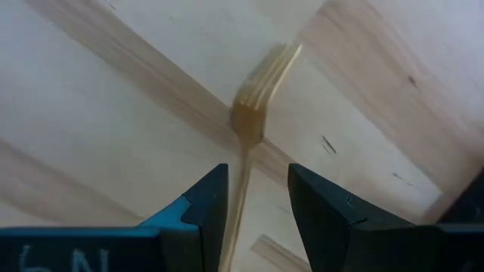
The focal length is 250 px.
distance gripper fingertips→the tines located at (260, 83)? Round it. 5 centimeters from the fingertips.
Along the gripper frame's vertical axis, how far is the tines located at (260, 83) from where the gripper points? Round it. Go 4 centimeters up.
